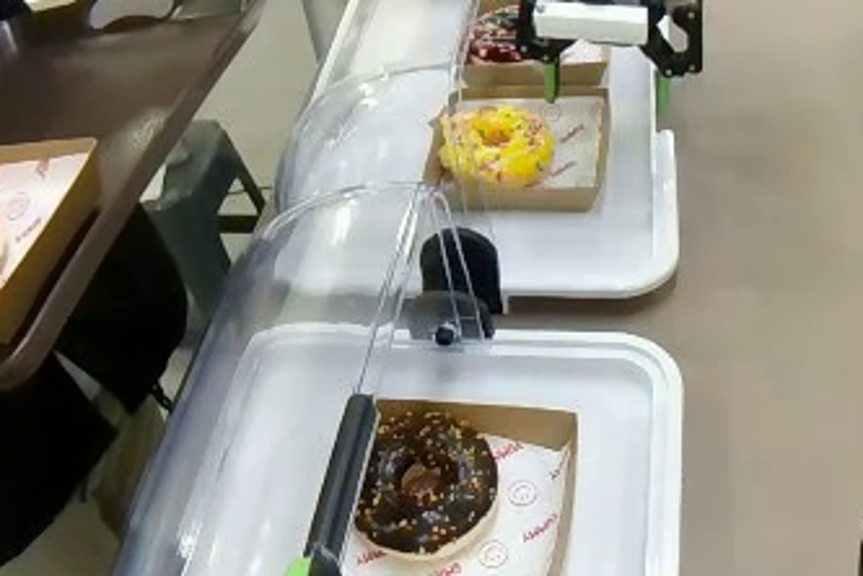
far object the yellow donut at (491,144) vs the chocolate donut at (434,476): the yellow donut
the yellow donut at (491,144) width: 9.1 centimetres
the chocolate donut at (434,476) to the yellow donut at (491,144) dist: 31.8 centimetres
